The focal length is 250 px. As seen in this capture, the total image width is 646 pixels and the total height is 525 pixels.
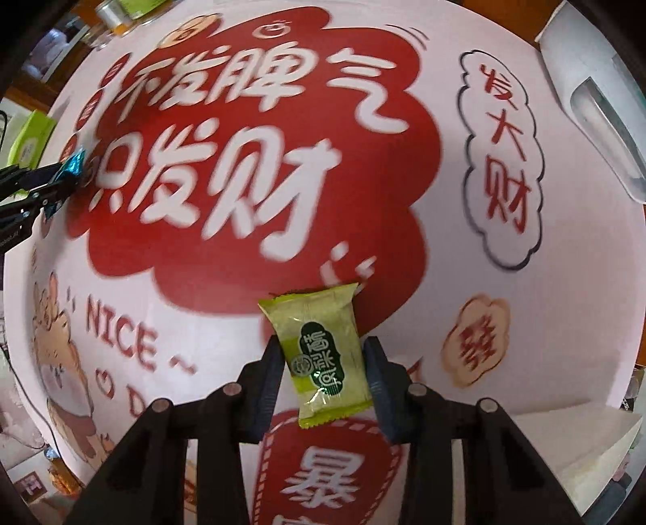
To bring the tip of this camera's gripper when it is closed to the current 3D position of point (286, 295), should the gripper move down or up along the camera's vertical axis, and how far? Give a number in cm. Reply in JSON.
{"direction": "up", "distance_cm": 2.8}

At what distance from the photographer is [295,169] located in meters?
0.126

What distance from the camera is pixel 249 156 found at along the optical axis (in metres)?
0.126

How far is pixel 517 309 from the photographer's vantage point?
121 millimetres

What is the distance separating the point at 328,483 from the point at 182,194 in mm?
212

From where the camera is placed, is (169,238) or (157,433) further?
(169,238)

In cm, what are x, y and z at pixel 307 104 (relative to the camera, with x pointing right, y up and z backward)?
(-1.0, 10.8, -12.6)

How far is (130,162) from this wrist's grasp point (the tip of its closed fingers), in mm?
195

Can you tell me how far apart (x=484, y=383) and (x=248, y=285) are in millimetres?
155

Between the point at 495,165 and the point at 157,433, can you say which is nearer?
the point at 157,433

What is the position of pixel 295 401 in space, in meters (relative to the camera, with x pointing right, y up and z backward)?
(-0.016, -0.069, -0.126)

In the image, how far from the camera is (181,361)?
0.420 feet

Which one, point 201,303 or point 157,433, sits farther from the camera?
point 201,303

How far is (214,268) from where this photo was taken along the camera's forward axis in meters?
0.127

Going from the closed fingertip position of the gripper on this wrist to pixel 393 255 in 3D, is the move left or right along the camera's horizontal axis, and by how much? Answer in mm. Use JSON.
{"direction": "right", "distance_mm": 35}

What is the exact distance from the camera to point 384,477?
0.406 feet

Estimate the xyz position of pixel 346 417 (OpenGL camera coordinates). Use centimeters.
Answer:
(1.3, -8.0, -12.5)

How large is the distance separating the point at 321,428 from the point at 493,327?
0.390ft

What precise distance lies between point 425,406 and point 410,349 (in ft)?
0.204

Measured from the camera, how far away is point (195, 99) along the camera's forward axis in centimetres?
12.8

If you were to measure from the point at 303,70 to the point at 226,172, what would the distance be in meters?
0.092

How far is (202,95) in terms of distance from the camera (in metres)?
0.128

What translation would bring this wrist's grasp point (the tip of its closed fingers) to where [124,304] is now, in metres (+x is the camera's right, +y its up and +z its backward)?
(-0.139, 0.018, 0.000)

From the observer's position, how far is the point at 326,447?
0.411 feet

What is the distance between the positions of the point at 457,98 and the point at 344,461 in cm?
25.9
